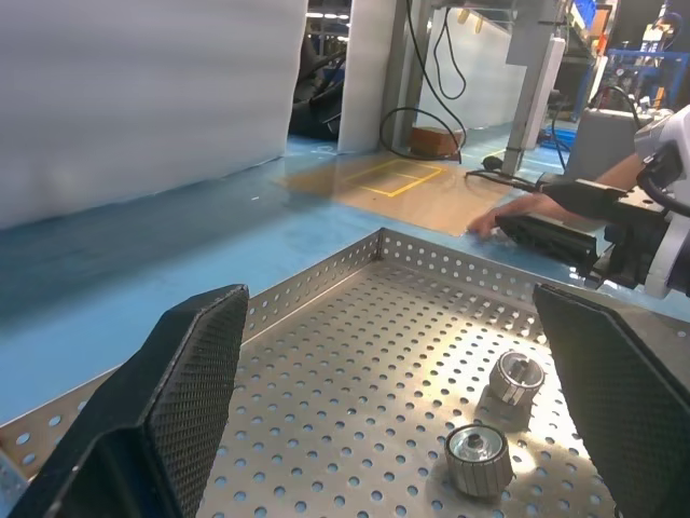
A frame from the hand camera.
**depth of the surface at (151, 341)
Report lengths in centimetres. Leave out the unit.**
7.4

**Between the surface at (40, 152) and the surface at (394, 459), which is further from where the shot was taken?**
surface at (40, 152)

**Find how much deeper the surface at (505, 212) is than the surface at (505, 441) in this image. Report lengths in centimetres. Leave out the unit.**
34.9

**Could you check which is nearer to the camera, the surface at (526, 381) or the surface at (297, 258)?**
surface at (526, 381)

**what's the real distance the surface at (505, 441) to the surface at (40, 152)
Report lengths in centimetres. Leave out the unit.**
54.9

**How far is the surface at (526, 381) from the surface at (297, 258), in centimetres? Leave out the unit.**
28.2

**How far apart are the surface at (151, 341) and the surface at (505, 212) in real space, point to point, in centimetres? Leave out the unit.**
57.3

